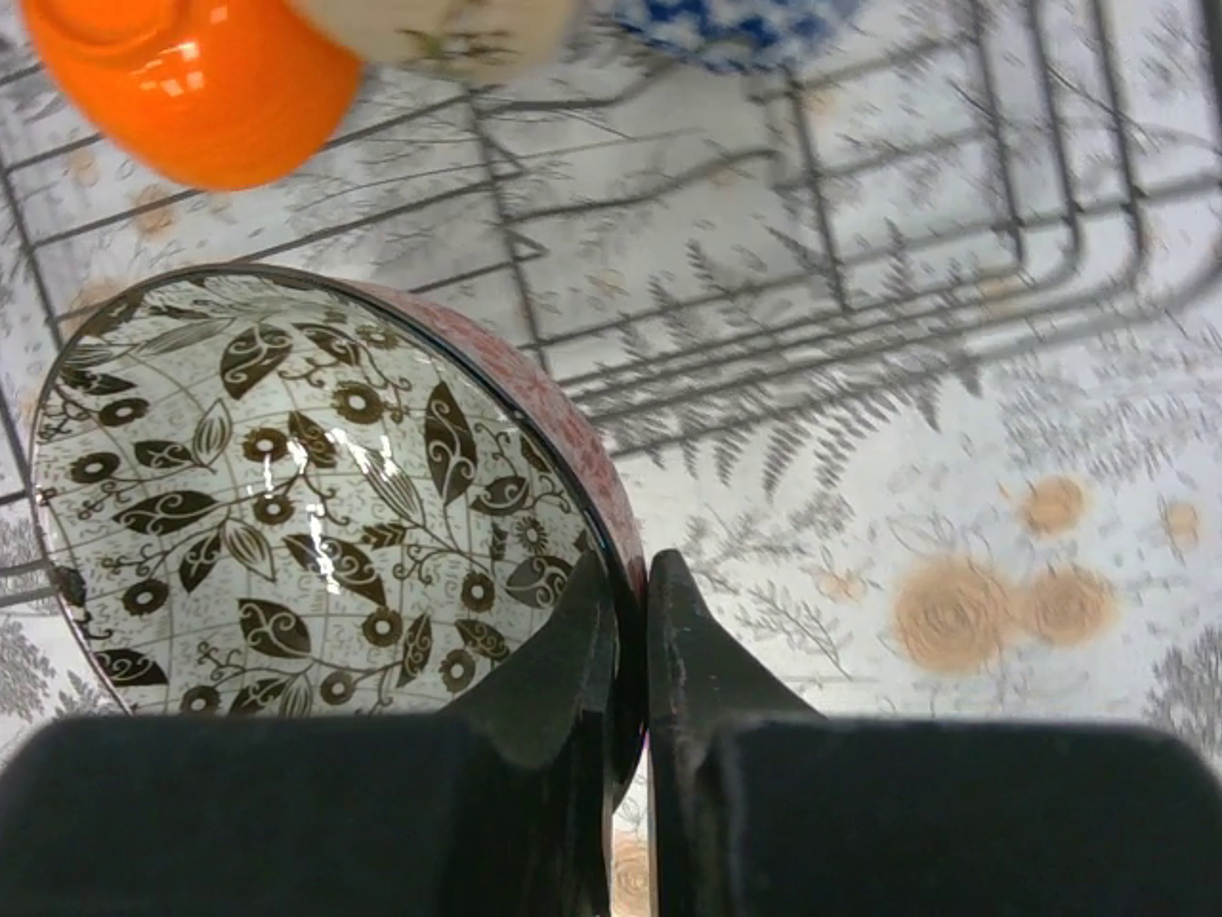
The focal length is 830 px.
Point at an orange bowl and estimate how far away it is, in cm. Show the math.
Position in the image: (210, 85)
Endpoints: (67, 95), (352, 95)
Apparent size = 352 - 67 = 285 px
Actual size ≈ 9.1 cm
Depth = focal length · actual size / apparent size = 830 · 9.1 / 285 = 26.5 cm
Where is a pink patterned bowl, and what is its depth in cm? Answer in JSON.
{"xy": [329, 491], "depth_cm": 18.1}
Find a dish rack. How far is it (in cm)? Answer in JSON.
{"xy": [757, 253], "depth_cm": 30.7}
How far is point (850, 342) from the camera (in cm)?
30.7
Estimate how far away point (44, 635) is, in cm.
37.5
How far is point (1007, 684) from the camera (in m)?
0.318
